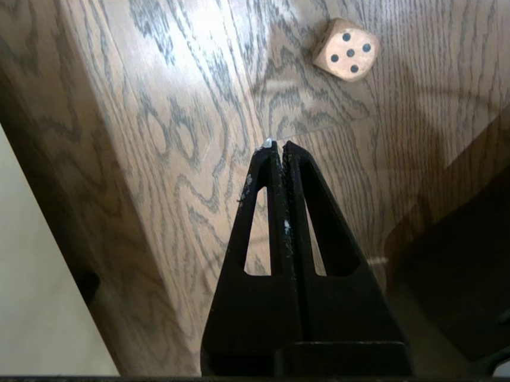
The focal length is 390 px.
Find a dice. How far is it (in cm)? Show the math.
Pixel: (346, 51)
Edge pixels: (322, 38), (373, 63)
Apparent span = sqrt((373 - 322)^2 + (63 - 38)^2) = 57 px
Actual span: about 5.3 cm
Distance = focal length * actual span / apparent span = 390 * 5.3 / 57 = 36.3 cm
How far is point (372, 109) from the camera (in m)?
0.428
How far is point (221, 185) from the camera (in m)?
0.473
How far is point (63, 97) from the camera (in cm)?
43.6
